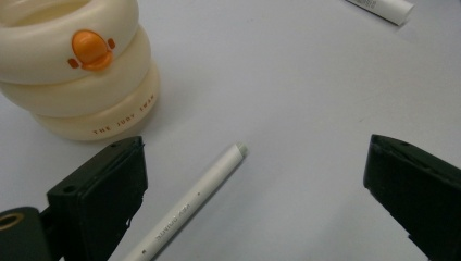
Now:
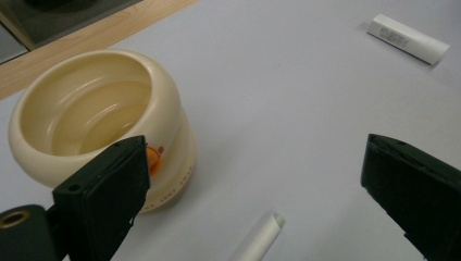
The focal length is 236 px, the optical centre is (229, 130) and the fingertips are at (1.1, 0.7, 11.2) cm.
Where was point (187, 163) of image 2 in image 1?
[149, 90]
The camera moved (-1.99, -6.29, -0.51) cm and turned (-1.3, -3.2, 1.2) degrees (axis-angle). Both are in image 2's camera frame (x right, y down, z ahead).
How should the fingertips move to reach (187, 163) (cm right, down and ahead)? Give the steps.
Same point in image 1: (149, 90)
Lens distortion: small
Without the rotation = (149, 90) rotated by (1.3, 3.2, -1.2) degrees = (162, 87)
Parallax in y = 87 - 163 = -76 px
Pixels from centre = 87 - 130 = -43 px
Depth = (focal length · move down - pixels from centre · move ahead) / parallax = (236 · (-6.29) - (-43) · (-0.51)) / (-76) = (-1484.44 - 21.93) / (-76) = -1506.37 / (-76) = 19.8 cm
Right of the camera = (x - centre x) · depth / focal length = (187 - 229) · 19.8 / 236 = -3.5 cm
Down from the camera = (y - centre y) · depth / focal length = (163 - 130) · 19.8 / 236 = 2.8 cm
Offset = (right, down, depth) - fingertips = (-3.5, 2.8, 19.8) - (1.1, 0.7, 11.2) = (-4.6, 2.1, 8.6) cm
Would closing now pinch that exact spot? no
